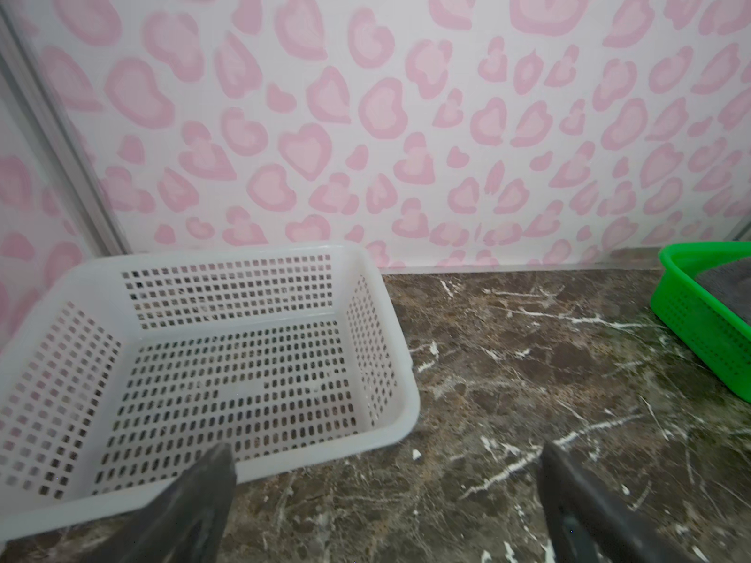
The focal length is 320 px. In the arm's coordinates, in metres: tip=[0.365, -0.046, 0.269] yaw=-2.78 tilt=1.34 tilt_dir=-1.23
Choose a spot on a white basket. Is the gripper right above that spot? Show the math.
White basket: pixel (236, 257)
Going straight down, the gripper lands: below the image
Offset right in the image ≈ -0.166 m
Offset up in the image ≈ 0.290 m
Image right, in the arm's axes = (cos(yaw), sin(yaw)) = (cos(-2.78), sin(-2.78)) = (-0.935, -0.354)
Image up, in the arm's axes = (-sin(yaw), cos(yaw)) = (0.354, -0.935)
Move = offset right × image right + offset up × image up = -0.166 × (-0.935, -0.354) + 0.290 × (0.354, -0.935) = (0.258, -0.212) m
Goal = tip + move = (0.365, -0.046) + (0.258, -0.212) = (0.623, -0.258) m
Length of the move = √(0.258² + (-0.212)²) = 0.334 m
Lined up (within 0.02 m)? 0.334 ≥ 0.02, so no
